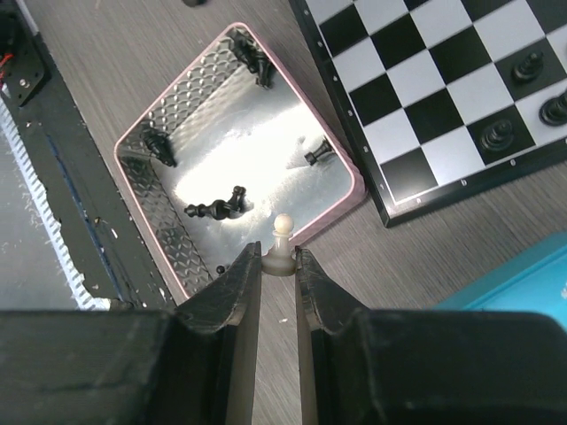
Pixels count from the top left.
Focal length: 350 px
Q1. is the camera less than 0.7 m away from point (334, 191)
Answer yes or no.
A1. yes

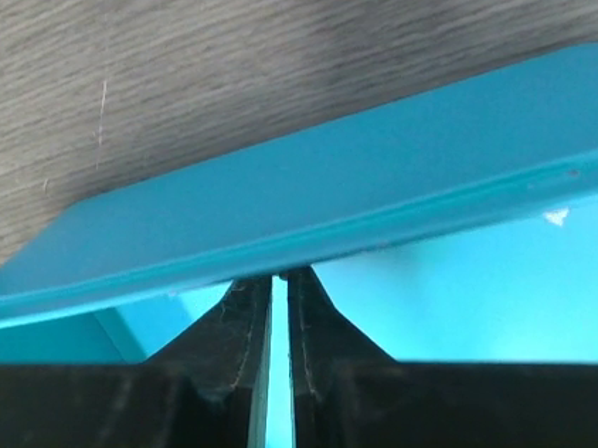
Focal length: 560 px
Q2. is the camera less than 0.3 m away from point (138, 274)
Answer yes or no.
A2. yes

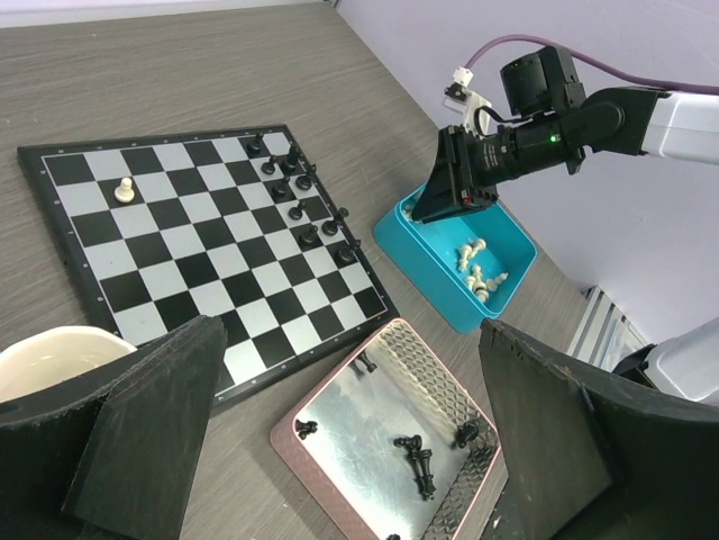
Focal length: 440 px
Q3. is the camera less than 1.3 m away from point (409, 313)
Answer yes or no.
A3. yes

